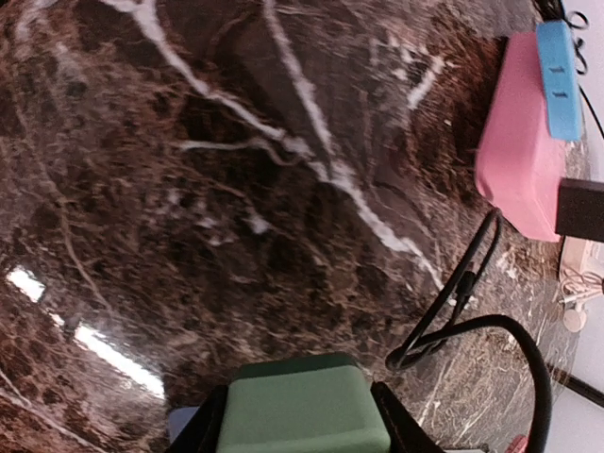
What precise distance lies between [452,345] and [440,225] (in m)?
0.101

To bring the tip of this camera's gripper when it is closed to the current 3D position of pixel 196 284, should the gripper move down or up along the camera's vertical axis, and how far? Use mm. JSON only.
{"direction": "up", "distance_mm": 33}

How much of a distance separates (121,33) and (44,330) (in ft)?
0.364

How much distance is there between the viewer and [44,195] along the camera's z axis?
8.6 cm

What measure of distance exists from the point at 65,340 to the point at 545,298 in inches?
16.36

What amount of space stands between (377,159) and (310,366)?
0.091 meters

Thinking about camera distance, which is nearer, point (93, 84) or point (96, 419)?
point (93, 84)

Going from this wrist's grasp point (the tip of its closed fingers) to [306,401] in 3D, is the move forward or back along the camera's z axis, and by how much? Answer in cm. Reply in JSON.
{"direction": "back", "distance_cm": 1.7}

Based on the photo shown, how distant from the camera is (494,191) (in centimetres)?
13.4

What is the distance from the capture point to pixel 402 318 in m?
0.171

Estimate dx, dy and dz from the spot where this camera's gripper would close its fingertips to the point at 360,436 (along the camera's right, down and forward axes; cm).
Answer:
(1.2, -0.8, -3.2)

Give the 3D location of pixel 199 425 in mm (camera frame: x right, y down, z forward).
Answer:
(-23, 49, 68)

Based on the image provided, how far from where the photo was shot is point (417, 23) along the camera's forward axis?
0.130m

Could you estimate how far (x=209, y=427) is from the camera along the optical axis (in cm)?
6.7

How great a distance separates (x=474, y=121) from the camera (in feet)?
0.529

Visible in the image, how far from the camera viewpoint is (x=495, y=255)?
20.2cm

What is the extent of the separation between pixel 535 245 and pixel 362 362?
0.200 m

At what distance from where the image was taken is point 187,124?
102mm

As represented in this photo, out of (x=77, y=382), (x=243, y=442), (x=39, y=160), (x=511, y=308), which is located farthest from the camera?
(x=511, y=308)

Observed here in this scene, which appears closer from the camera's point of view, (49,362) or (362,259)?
(49,362)

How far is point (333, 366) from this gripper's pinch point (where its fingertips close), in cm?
1.5

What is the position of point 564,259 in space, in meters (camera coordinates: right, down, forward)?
(0.298, 0.035, 0.268)

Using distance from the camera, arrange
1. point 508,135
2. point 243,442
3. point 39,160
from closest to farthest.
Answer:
point 243,442
point 39,160
point 508,135

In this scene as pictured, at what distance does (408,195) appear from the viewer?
0.493 feet

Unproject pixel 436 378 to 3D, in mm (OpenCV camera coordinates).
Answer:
(107, 113, 208)

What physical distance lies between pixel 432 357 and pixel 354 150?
0.507 ft

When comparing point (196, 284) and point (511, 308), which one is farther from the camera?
point (511, 308)
